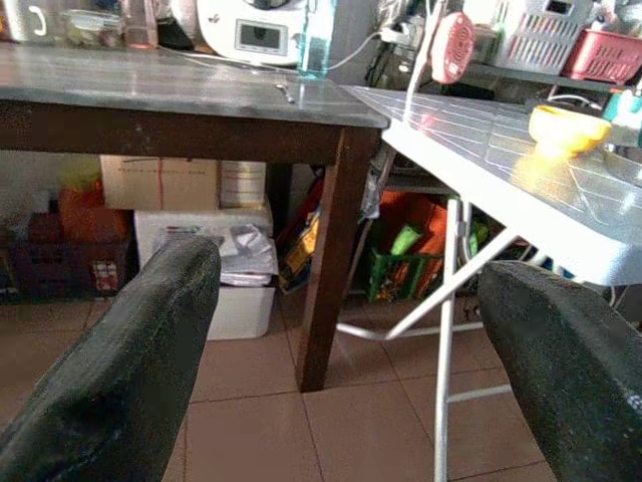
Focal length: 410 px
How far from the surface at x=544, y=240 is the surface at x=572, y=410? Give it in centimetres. My estimate is 37.1 cm.
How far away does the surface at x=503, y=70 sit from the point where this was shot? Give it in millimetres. 1039 mm from the camera.
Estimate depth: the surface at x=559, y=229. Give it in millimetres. It's roughly 380 mm from the lens.
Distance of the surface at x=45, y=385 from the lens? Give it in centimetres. 5.7 cm, roughly.
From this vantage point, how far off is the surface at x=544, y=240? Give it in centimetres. The depth is 39.4 cm.
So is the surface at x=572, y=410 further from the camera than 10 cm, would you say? no
